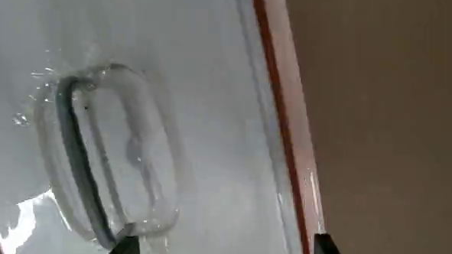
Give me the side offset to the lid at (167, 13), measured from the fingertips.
For the lid at (167, 13): 41 millimetres to the left.

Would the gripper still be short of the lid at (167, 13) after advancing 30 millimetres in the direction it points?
Yes.

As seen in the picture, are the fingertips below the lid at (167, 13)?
Yes.

